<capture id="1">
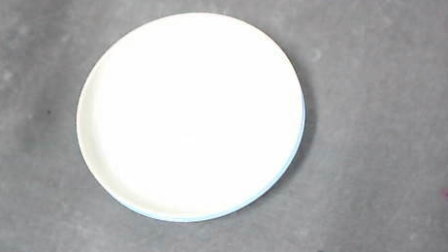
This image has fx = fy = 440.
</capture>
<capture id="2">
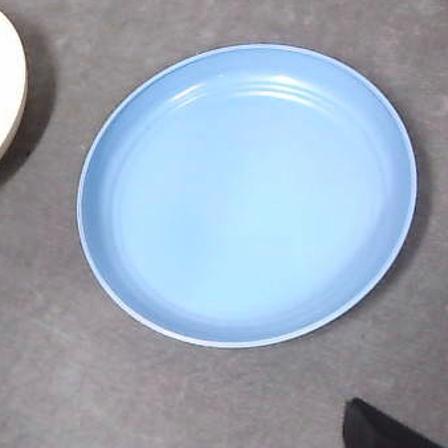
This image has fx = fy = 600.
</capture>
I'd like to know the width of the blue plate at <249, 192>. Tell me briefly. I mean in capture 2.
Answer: The true width of the blue plate at <249, 192> is 199 millimeters.
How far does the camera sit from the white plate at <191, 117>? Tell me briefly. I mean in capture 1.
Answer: The white plate at <191, 117> is at a depth of 419 millimeters.
